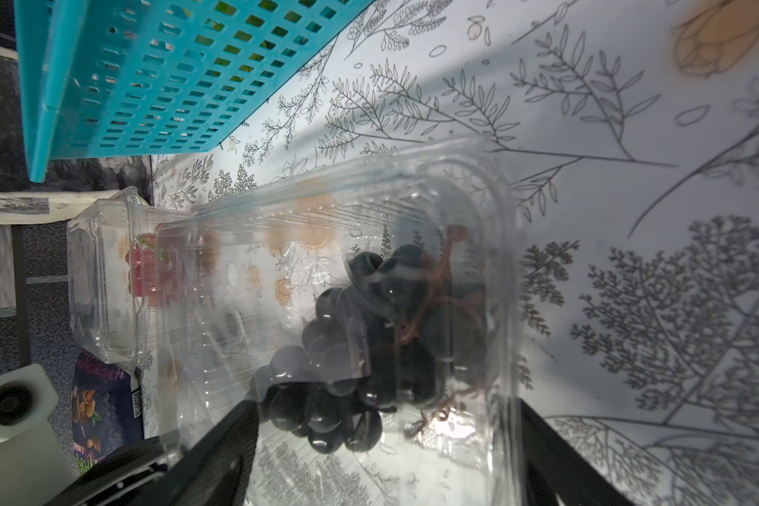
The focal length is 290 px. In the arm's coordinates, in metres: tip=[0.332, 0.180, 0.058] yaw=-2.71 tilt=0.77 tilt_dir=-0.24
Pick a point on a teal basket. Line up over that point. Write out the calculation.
Teal basket: at (146, 72)
Where the gripper would land: (441, 367)
Gap right in the picture ≈ -0.122 m
Gap up in the picture ≈ 0.132 m
Picture right, in the arm's axes = (cos(yaw), sin(yaw)) = (cos(-2.71), sin(-2.71)) = (-0.908, -0.418)
Picture up, in the arm's axes = (-sin(yaw), cos(yaw)) = (0.418, -0.908)
Move = gap right · picture right + gap up · picture up = -0.122 · (-0.908, -0.418) + 0.132 · (0.418, -0.908) = (0.166, -0.069) m
Target = tip + move = (0.332, 0.180) + (0.166, -0.069) = (0.498, 0.111) m
Distance to move = √(0.166² + (-0.069)²) = 0.180 m
Lined up to begin with (within 0.02 m)? 0.180 ≥ 0.02, so no
